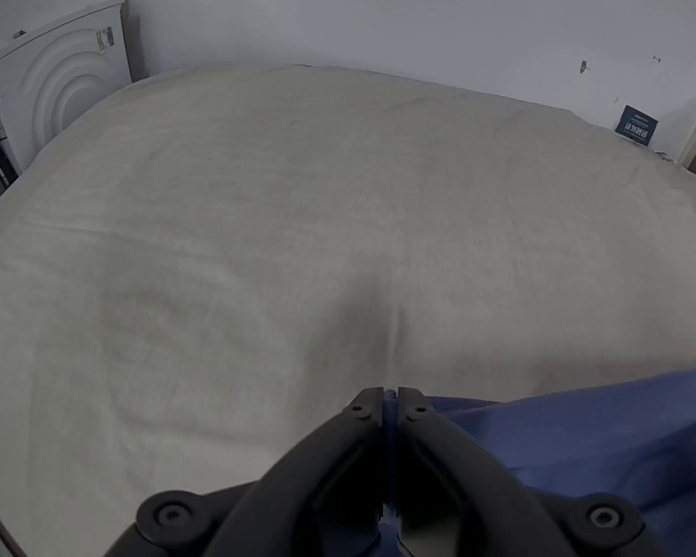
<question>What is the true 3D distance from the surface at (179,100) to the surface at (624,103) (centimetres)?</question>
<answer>133.8 centimetres</answer>
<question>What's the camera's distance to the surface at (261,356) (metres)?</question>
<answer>0.238 metres</answer>
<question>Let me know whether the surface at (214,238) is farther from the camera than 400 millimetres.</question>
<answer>nope</answer>
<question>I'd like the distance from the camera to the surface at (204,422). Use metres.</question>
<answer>0.203 metres</answer>
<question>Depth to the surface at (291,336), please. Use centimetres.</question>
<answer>24.9 centimetres</answer>
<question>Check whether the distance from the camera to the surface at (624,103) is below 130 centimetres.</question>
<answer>yep</answer>
